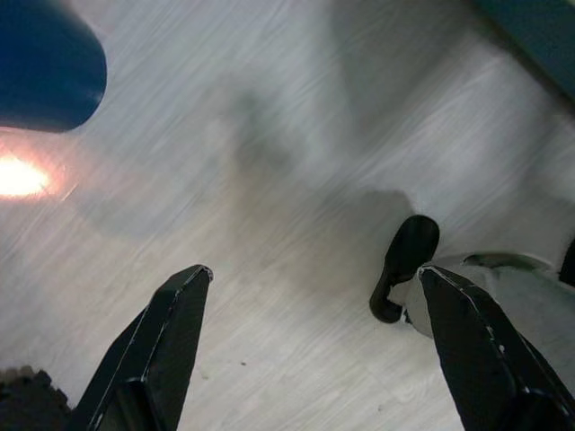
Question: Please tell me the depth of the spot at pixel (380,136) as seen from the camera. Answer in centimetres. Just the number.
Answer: 57.7

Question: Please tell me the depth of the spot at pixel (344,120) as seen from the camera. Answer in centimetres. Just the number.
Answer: 58.4

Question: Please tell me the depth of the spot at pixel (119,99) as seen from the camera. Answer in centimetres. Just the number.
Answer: 62.2

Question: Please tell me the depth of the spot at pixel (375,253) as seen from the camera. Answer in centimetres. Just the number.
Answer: 59.6

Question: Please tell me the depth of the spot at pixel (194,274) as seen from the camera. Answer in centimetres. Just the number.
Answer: 10.1

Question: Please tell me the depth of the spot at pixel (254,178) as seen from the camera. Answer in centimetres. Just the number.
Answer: 61.2

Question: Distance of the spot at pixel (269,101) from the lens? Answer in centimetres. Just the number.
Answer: 59.6

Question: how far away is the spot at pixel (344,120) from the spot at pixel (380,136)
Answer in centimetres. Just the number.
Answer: 6.1

